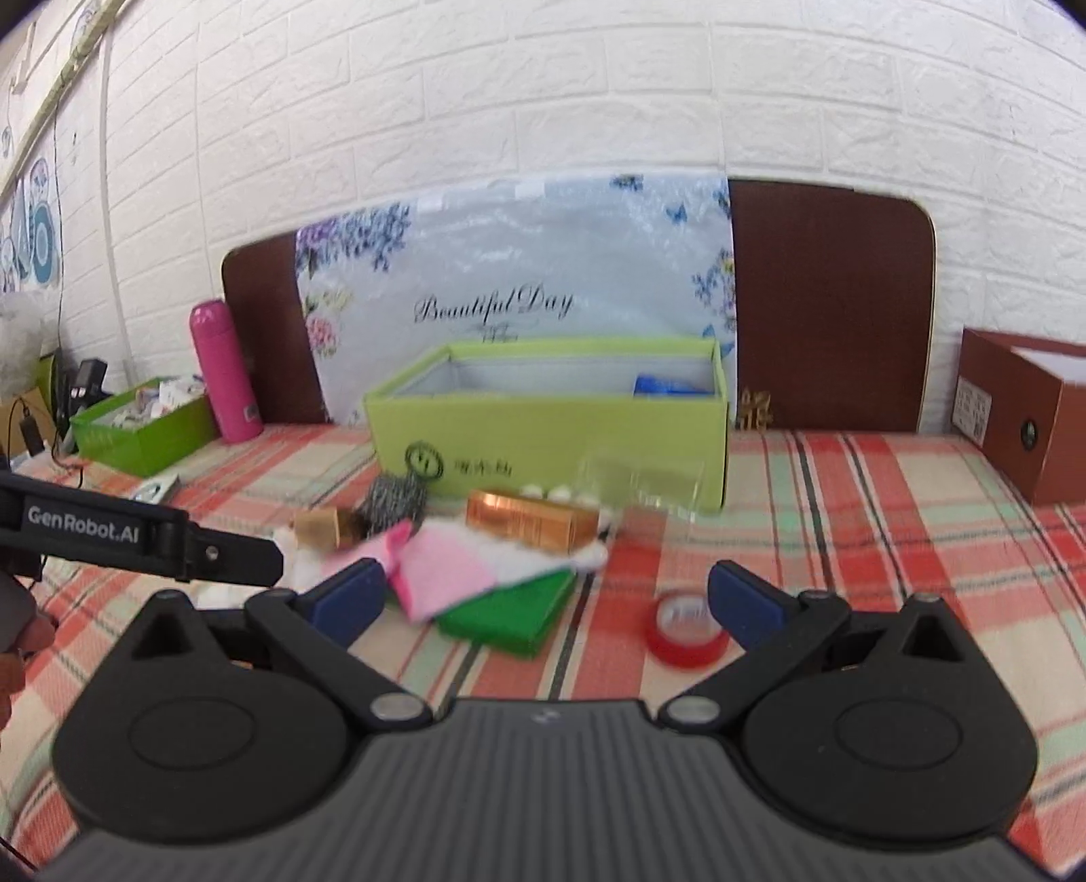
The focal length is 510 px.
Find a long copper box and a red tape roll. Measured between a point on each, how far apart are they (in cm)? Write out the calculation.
Long copper box: at (530, 520), depth ≈ 30.6 cm
Red tape roll: at (685, 631), depth ≈ 23.8 cm
Offset in the image plane ≈ 9.4 cm
Depth offset = 30.6 − 23.8 = 6.8 cm
Straight-line distance = √(offset in the image plane² + depth offset²) = √(9.4² + 6.8²) = 11.6 cm
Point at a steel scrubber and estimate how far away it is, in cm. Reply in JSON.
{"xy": [398, 499], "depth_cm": 35.3}
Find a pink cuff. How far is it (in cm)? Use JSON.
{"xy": [442, 570], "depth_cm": 28.2}
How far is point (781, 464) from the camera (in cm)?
39.6
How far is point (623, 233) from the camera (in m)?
0.436
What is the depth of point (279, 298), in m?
0.563
